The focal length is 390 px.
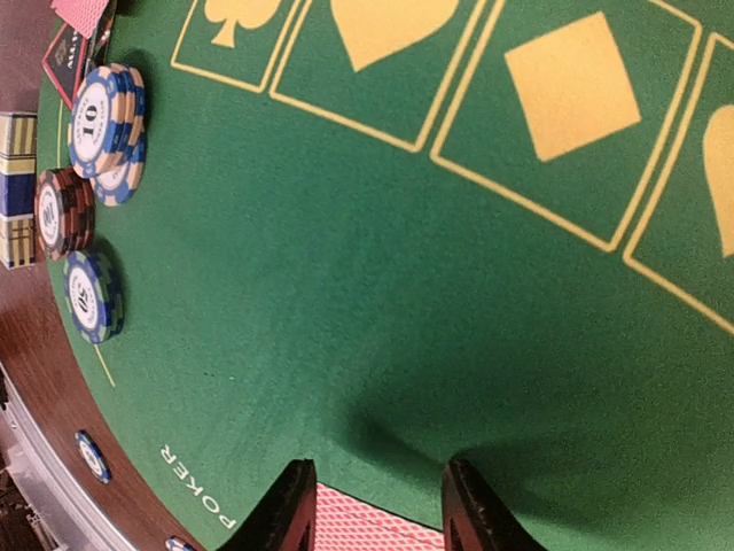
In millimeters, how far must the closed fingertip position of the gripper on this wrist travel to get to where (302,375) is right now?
35

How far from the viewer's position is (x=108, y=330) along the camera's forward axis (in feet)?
0.421

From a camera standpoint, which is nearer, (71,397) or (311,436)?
(311,436)

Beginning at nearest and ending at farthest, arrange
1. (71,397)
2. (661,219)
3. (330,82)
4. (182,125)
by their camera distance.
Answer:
(661,219) < (330,82) < (182,125) < (71,397)

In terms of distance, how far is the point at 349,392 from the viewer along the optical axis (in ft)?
0.321

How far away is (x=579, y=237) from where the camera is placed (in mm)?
70

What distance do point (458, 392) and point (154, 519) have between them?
21.8 centimetres

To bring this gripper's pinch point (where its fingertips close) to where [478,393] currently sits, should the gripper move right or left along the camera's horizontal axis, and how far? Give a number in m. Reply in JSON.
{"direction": "right", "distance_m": 0.023}

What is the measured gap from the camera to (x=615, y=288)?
2.70 inches

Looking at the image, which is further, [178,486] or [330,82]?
[178,486]

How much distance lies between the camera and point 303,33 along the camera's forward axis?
8.3 cm

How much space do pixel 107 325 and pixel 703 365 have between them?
0.187m

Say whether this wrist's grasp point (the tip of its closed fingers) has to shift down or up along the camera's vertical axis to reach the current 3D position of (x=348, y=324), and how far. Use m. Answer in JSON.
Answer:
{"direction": "up", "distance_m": 0.042}

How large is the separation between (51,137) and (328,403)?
0.614 ft

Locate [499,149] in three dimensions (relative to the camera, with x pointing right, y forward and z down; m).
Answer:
(0.025, 0.073, -0.025)

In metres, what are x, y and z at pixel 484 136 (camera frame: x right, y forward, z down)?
(0.023, 0.073, -0.028)

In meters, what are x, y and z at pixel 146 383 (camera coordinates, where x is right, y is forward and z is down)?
(-0.093, 0.137, 0.046)

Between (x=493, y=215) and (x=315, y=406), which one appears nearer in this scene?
(x=493, y=215)

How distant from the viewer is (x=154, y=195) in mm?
113

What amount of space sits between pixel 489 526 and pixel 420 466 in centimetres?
3.5

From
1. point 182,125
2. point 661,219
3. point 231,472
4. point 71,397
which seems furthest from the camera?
point 71,397

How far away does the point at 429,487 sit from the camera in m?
0.095

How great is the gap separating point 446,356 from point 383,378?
17 millimetres

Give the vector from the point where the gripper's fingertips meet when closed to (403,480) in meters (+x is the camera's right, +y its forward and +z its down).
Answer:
(0.007, 0.005, 0.003)

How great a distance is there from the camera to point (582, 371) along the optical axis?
0.074m

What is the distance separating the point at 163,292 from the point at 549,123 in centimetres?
12.4

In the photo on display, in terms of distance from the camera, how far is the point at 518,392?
0.265 ft
